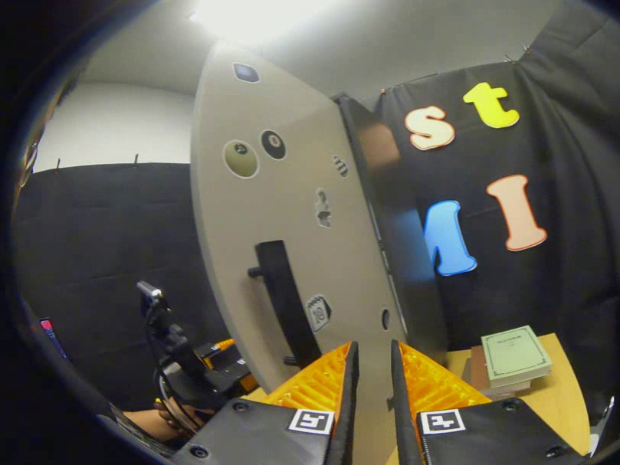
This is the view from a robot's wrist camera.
Can you tell how far the point at column 539, row 111 is from the camera? Roughly is fine. About 122 mm.
I want to know how far the point at column 516, row 171 is from the camera. Roughly is fine. About 149 mm.
what depth is the point at column 527, row 146 at
Roughly is fine. About 138 mm.
Estimate how far from the lens the point at column 429, row 78 is. Roughly is fine. About 195 mm.
Tell me how far into the scene the point at column 470, row 253 sits, measured from the camera. Roughly is fine. About 177 mm.
